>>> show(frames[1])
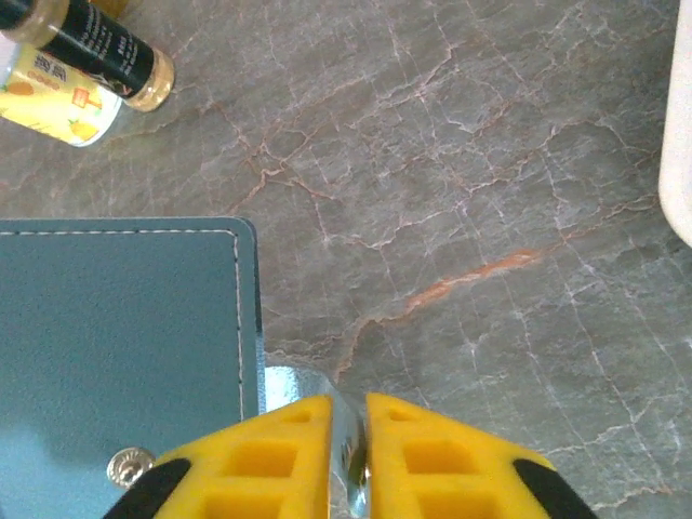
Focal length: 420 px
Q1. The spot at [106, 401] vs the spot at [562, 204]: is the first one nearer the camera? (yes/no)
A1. yes

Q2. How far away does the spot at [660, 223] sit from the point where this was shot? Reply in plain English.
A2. The camera sees the spot at [660, 223] at a depth of 139 millimetres.

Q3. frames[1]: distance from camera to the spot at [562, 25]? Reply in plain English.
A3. The distance between the lens and the spot at [562, 25] is 163 millimetres.

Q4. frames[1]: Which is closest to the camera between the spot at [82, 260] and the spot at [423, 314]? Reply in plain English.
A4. Measured from the camera, the closer of the spot at [82, 260] and the spot at [423, 314] is the spot at [82, 260].

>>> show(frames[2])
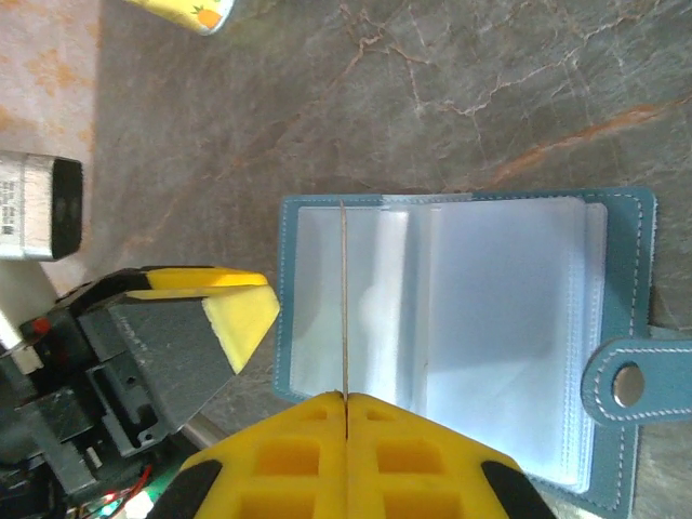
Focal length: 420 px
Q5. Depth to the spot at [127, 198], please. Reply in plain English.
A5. The depth at the spot at [127, 198] is 434 millimetres.

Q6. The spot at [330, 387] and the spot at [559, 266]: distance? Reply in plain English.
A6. Measured point to point, the spot at [330, 387] and the spot at [559, 266] are 117 millimetres apart.

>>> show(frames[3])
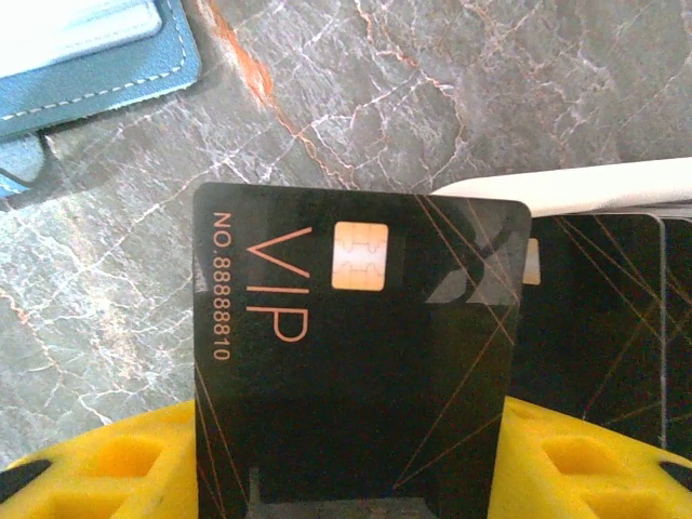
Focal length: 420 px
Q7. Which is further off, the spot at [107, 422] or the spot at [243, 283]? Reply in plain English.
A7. Between the spot at [107, 422] and the spot at [243, 283], the one lying at greater depth is the spot at [107, 422].

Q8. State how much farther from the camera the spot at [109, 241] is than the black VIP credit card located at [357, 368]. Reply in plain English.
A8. Depth-wise, the spot at [109, 241] exceeds the black VIP credit card located at [357, 368] by 34 millimetres.

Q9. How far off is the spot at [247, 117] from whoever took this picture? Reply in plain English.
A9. The range from the camera to the spot at [247, 117] is 106 millimetres.

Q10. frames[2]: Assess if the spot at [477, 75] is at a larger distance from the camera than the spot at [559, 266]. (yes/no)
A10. yes

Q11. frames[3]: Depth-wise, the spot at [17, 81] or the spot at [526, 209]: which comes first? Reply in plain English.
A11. Comparing how far the spot at [17, 81] and the spot at [526, 209] are from the camera, the nearer is the spot at [526, 209].

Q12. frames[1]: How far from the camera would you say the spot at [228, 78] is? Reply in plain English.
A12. The spot at [228, 78] appears at a camera distance of 242 millimetres.

